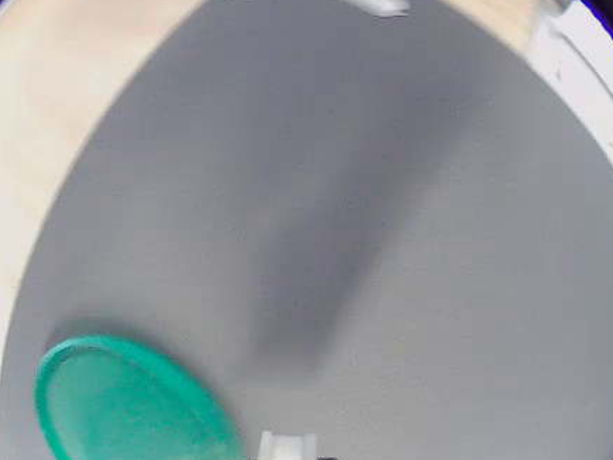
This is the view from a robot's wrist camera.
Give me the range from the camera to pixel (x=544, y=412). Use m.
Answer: 0.106 meters.
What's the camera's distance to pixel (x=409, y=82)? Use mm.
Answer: Somewhere near 116 millimeters.
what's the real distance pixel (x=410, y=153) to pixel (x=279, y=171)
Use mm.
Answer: Around 39 millimeters, point to point.
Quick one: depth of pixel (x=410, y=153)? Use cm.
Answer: Looks like 11.4 centimeters.
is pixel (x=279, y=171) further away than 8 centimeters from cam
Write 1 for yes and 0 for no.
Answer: 1
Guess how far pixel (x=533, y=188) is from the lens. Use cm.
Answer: That's 11.3 centimeters.
